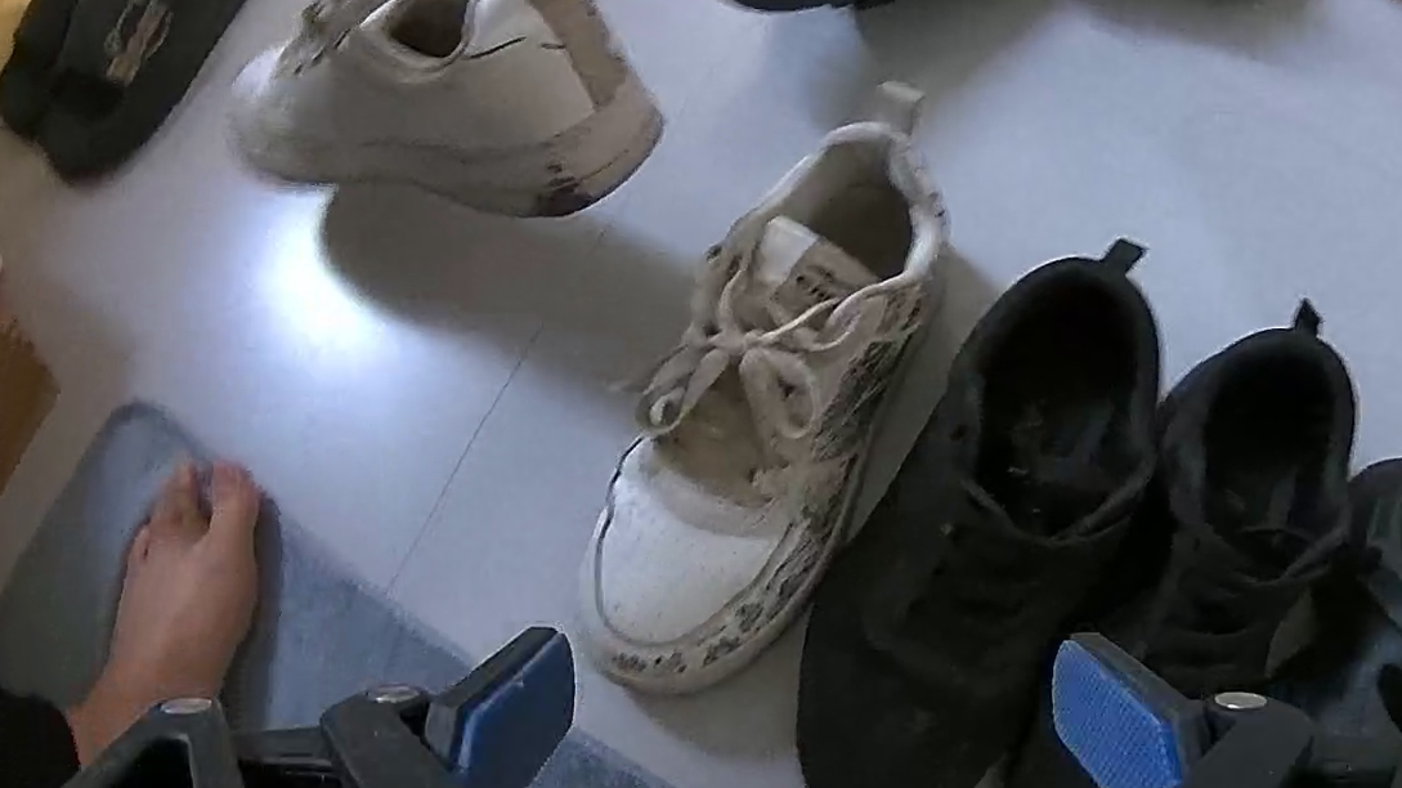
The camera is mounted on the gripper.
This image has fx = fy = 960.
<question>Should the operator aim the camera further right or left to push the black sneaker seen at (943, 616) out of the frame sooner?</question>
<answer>left</answer>
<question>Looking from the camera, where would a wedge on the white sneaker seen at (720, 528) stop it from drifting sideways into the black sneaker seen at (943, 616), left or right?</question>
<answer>right</answer>
